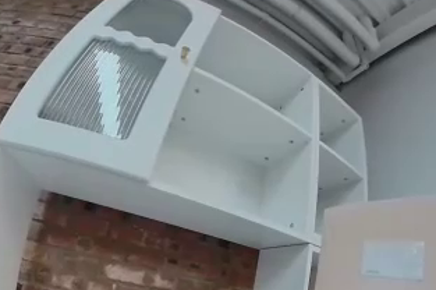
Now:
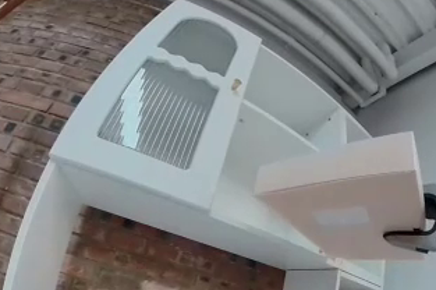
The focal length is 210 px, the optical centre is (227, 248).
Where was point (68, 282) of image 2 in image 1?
[34, 269]
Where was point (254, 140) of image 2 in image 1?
[214, 112]
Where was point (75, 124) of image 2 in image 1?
[18, 107]
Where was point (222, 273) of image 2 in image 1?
[191, 255]
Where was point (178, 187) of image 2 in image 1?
[117, 159]
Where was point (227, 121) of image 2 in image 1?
[175, 90]
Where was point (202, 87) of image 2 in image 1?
[149, 58]
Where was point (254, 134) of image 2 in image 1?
[213, 106]
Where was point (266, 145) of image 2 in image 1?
[228, 117]
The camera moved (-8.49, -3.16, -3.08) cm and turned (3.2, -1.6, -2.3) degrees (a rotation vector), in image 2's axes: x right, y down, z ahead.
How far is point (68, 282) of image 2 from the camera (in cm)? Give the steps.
In image 1: (34, 269)
Lens distortion: too large to triangulate
Depth by eye ≈ 51.7 cm
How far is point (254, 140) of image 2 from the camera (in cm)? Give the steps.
In image 1: (214, 112)
Lens distortion: too large to triangulate
Depth by eye ≈ 58.2 cm
